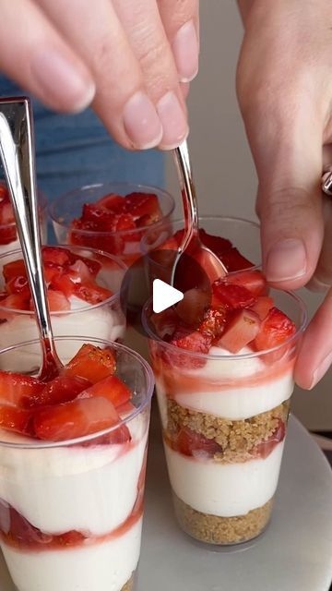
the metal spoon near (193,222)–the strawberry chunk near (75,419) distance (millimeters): 145
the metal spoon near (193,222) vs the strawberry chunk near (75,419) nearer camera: strawberry chunk
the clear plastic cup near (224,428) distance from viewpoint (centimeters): 47.4
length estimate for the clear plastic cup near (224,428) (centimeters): 9.7
